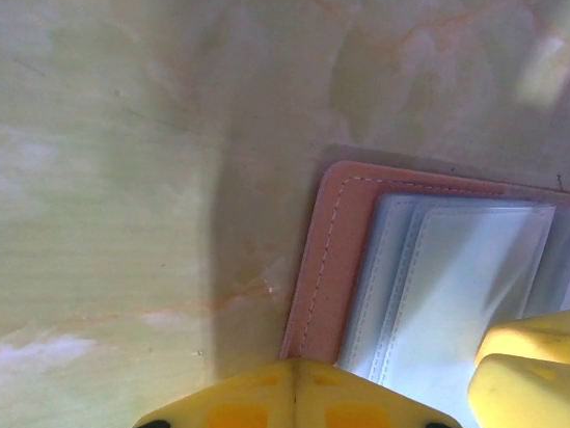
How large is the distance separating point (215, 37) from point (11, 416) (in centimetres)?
7.0

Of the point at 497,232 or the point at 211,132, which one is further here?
the point at 497,232

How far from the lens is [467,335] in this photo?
0.362 feet

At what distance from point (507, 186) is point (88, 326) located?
0.366 ft

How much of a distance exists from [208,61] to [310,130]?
0.076 feet

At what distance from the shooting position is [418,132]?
93 millimetres

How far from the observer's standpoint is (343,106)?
0.081 meters

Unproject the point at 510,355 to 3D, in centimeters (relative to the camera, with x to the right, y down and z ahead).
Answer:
(5.5, 3.5, 9.7)

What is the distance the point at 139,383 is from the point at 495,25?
0.110 metres

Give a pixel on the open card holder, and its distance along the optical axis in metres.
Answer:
[324, 250], 0.087 metres

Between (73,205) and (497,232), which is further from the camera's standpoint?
(497,232)

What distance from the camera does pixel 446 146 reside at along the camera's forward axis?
99 millimetres

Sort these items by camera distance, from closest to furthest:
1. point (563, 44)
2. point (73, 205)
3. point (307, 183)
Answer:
point (73, 205), point (307, 183), point (563, 44)

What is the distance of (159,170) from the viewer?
0.219 ft

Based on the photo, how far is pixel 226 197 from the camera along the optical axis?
74 mm

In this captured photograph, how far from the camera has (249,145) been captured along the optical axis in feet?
0.241

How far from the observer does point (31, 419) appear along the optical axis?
68mm

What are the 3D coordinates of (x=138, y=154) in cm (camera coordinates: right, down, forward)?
(-2.3, -0.9, 6.5)
